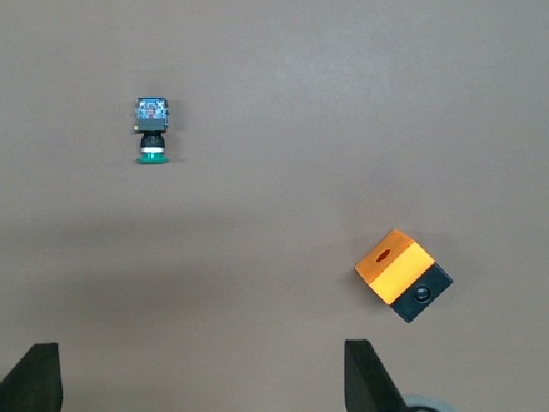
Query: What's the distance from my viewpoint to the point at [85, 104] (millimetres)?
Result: about 585mm
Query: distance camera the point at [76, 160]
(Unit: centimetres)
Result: about 59.5cm
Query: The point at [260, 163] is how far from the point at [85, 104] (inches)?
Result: about 9.2in
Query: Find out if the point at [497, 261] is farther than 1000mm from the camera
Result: no
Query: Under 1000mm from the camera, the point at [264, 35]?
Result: yes
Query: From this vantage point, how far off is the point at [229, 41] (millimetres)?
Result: about 583mm
